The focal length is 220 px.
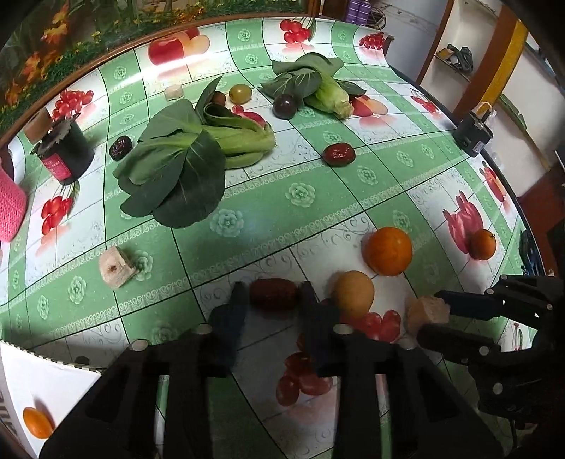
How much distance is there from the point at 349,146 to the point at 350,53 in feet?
1.05

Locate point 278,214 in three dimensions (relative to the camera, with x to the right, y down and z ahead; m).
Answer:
(0.005, -0.012, 0.153)

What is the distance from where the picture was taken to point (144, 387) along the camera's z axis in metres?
0.05

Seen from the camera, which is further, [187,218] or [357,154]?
[357,154]

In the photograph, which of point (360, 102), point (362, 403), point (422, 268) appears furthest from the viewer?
point (360, 102)

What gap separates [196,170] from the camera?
14.0cm

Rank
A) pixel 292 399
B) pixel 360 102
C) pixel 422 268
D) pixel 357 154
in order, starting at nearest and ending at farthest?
1. pixel 292 399
2. pixel 422 268
3. pixel 357 154
4. pixel 360 102

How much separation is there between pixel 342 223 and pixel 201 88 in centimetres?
24.4

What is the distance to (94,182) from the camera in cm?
15.9

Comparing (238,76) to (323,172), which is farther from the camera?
(238,76)

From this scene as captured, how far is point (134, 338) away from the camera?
10.9cm

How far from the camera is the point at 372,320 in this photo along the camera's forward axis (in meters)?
0.12

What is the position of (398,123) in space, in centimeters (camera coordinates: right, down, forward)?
(16.9, -14.5, 22.9)

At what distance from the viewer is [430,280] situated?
0.14 m

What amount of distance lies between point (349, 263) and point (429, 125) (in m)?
0.29

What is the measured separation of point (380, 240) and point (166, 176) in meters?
0.15

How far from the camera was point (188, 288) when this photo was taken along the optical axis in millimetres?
127

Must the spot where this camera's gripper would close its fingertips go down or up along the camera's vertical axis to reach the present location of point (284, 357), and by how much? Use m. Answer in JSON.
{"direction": "down", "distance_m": 0.039}

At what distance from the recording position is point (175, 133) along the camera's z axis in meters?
0.14

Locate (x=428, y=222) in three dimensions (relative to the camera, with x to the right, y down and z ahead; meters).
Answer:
(0.143, -0.008, 0.161)

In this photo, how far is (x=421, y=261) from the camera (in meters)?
0.14

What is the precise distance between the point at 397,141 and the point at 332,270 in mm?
183

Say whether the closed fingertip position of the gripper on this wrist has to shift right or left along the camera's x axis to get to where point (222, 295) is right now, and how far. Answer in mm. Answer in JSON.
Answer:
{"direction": "left", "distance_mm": 30}

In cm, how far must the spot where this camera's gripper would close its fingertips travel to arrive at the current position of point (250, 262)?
2.1

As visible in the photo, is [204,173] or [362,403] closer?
[362,403]

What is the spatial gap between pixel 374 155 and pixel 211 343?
209 mm

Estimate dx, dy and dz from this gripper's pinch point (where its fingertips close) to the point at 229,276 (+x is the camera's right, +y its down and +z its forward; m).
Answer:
(-0.026, -0.007, 0.002)
